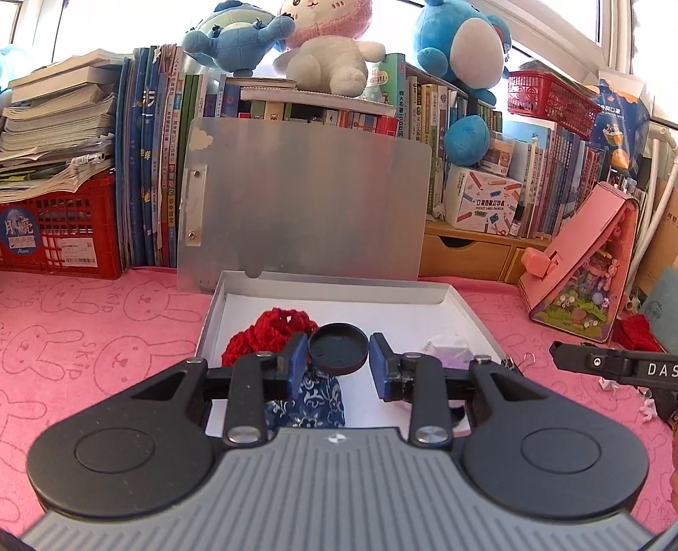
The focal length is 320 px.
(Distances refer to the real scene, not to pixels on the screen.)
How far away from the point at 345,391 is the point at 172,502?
0.244 m

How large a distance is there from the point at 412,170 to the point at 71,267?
49.2 cm

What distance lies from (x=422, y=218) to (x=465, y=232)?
0.353 ft

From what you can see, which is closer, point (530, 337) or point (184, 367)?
point (184, 367)

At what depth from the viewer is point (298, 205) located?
15.05 inches

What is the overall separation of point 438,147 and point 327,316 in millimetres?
319

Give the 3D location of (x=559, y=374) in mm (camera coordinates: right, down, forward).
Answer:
(291, 141, 326)

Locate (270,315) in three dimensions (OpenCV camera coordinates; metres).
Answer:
(-0.050, 0.036, 0.228)

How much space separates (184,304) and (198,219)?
0.336 ft

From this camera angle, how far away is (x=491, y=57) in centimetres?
40.3

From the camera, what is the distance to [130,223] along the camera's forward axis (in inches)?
13.55

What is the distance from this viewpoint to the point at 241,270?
37.9cm

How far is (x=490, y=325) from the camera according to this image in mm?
409

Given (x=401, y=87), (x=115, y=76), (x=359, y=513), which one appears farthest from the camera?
(x=401, y=87)

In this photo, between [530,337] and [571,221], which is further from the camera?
[571,221]

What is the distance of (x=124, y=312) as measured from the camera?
299mm

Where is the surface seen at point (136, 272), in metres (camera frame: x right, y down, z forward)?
(-0.272, 0.008, 0.364)

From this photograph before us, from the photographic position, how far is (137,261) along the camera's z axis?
372mm

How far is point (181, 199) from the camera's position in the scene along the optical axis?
0.343 m

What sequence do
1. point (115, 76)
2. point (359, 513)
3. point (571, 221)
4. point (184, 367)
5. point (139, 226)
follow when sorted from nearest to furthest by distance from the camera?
point (359, 513) → point (184, 367) → point (115, 76) → point (139, 226) → point (571, 221)

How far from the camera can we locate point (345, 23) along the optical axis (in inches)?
14.49

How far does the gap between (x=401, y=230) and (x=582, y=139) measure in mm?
493

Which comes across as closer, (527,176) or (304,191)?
(304,191)
